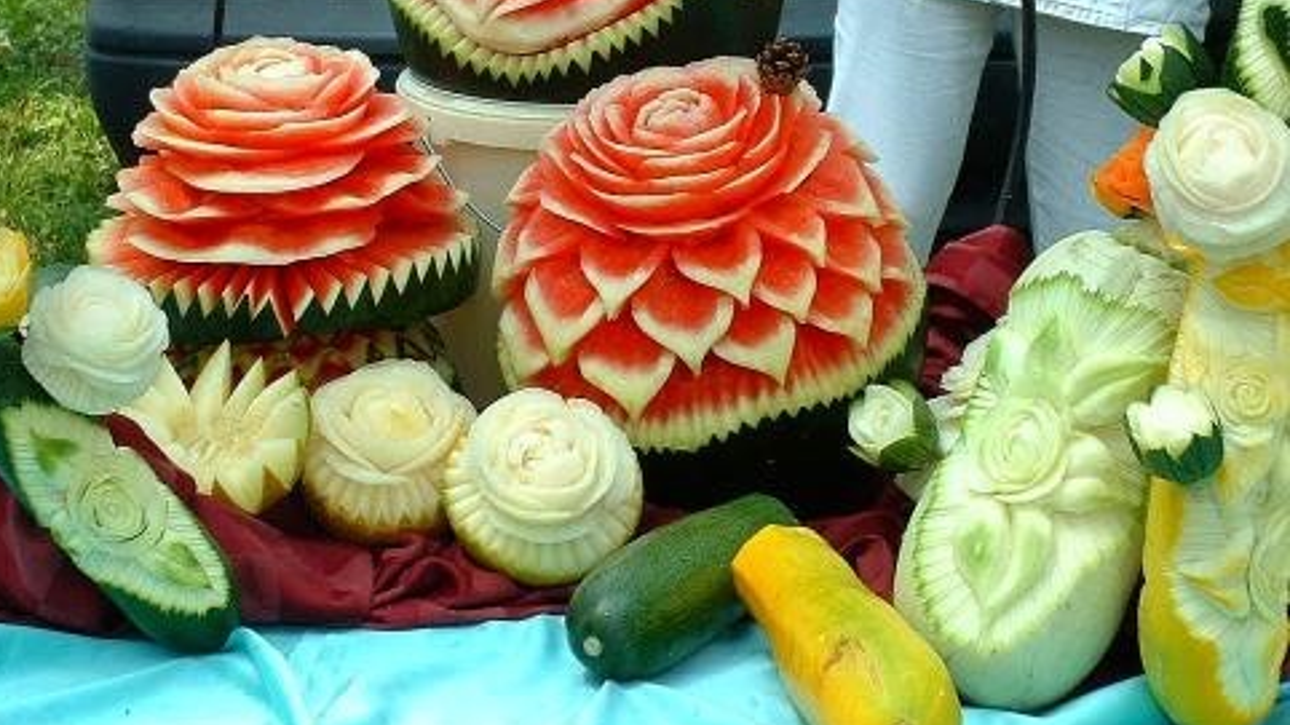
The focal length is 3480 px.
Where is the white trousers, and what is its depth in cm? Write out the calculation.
Location: (940, 94)
Edge pixels: (833, 46), (1109, 153)
Apparent size = sqrt((1109 - 833)**2 + (153 - 46)**2) = 296 px
Physical size ~ 26.8 cm
Depth = focal length * physical size / apparent size = 3480 * 26.8 / 296 = 315.1 cm
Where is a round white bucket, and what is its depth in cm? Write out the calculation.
Location: (485, 185)
Edge pixels: (477, 97), (480, 405)
Apparent size = sqrt((480 - 477)**2 + (405 - 97)**2) = 308 px
Physical size ~ 22.3 cm
Depth = focal length * physical size / apparent size = 3480 * 22.3 / 308 = 252.0 cm
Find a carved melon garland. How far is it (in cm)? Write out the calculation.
Location: (705, 258)
Edge pixels: (496, 274), (903, 236)
Apparent size = sqrt((903 - 496)**2 + (274 - 236)**2) = 409 px
Physical size ~ 27.3 cm
Depth = focal length * physical size / apparent size = 3480 * 27.3 / 409 = 232.3 cm
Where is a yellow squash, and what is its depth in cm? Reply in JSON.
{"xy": [844, 646], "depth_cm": 211.0}
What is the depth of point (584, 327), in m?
2.311
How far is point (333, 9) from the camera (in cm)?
391.7
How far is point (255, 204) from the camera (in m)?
2.356
